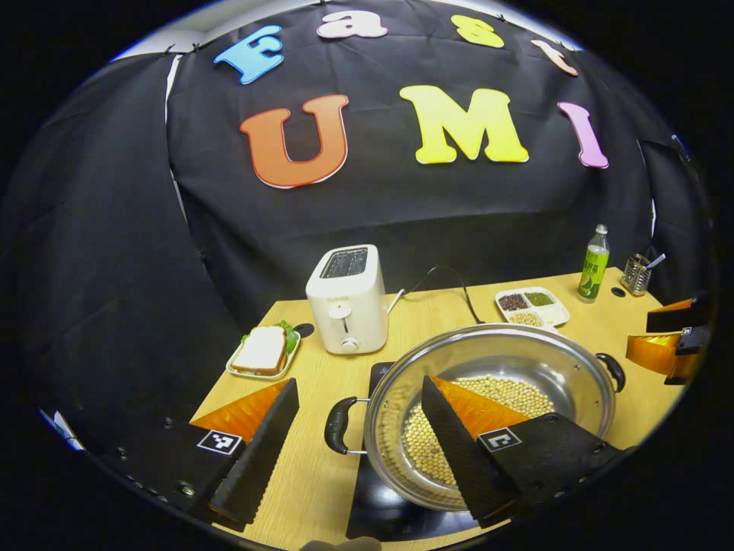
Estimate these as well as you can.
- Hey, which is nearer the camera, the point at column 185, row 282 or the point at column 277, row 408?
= point at column 277, row 408
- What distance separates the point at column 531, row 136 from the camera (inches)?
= 18.8
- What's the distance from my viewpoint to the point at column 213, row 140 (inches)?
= 20.2
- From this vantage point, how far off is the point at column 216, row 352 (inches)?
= 25.8
